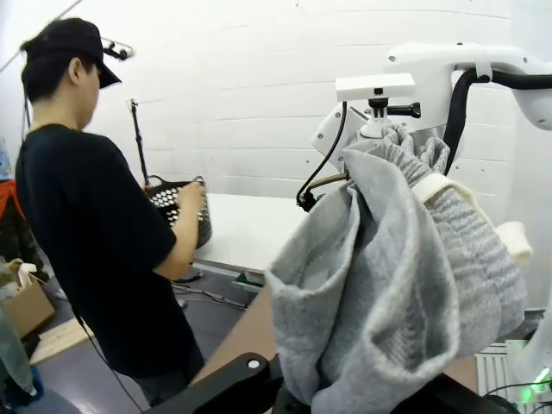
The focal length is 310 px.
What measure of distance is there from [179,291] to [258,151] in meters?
1.205

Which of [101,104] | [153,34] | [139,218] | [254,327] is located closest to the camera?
[139,218]

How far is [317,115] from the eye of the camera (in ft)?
5.492

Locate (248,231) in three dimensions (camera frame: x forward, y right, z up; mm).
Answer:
(1202, -103, -79)

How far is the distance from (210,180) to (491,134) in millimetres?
1770

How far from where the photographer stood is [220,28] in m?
1.670

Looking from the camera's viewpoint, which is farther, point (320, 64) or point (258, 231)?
point (320, 64)

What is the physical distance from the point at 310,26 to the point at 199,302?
6.293 ft

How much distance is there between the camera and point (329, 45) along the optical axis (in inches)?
59.47

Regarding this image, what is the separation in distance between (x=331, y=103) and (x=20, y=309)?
2.565 meters

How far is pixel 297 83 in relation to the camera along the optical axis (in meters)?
1.650

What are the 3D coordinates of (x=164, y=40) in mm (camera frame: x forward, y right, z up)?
(1824, -761, 1173)

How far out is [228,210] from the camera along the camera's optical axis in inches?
55.19

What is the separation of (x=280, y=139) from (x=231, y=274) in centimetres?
105.4

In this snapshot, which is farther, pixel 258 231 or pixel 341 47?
pixel 341 47

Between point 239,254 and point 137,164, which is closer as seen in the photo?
point 239,254

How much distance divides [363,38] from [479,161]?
2.956 feet

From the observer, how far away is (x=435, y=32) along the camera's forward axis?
4.186 feet

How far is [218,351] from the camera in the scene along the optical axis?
2.195 ft

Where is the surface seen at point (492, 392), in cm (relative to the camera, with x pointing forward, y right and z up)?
(54.8, 54.6, -45.4)

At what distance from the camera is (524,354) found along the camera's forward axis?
22.44 inches

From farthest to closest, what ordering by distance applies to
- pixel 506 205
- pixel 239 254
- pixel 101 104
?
pixel 101 104, pixel 506 205, pixel 239 254

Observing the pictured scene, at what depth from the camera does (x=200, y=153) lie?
81.21 inches
